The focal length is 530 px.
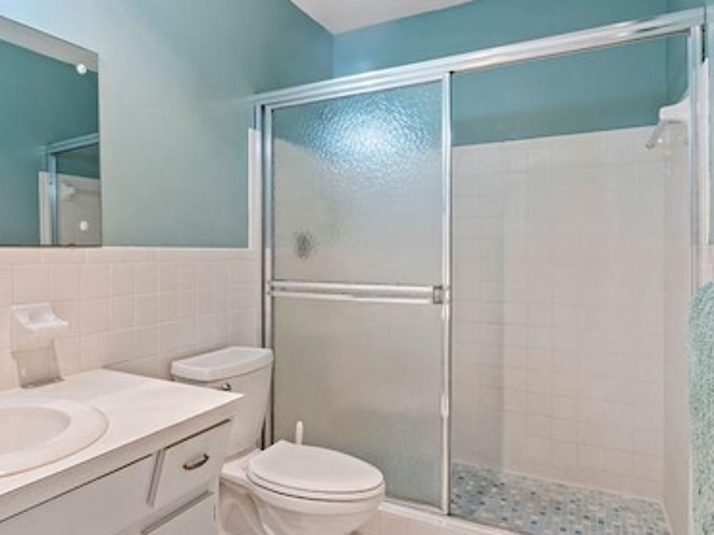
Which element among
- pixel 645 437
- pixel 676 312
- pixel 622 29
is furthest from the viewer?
pixel 645 437

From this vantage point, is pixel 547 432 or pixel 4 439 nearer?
pixel 4 439

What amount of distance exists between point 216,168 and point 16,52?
0.92 m

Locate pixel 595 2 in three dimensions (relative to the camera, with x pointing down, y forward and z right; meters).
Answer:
(-1.23, 2.67, 1.07)

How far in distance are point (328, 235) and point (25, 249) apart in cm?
127

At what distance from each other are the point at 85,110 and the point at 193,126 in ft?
1.76

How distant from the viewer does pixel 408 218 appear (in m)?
2.18

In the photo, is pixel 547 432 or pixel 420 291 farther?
pixel 547 432

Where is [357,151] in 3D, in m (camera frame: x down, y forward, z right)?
(-0.49, 2.28, -0.01)

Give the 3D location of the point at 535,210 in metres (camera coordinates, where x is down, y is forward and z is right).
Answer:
(-0.28, 2.80, 0.85)

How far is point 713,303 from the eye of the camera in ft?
3.73

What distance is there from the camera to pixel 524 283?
2830 mm

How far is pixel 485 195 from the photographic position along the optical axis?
288 cm

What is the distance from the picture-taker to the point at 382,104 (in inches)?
87.8

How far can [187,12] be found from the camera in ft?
6.46

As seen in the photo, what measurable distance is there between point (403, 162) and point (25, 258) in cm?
143

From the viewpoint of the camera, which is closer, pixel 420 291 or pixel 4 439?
pixel 4 439

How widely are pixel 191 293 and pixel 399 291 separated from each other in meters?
0.83

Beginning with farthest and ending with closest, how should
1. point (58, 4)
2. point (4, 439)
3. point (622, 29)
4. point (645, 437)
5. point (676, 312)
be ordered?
point (645, 437)
point (676, 312)
point (622, 29)
point (58, 4)
point (4, 439)

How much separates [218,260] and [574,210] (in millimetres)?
1709

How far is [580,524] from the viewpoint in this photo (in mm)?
2414

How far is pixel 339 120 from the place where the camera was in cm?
231

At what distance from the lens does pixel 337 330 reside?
2.35 m
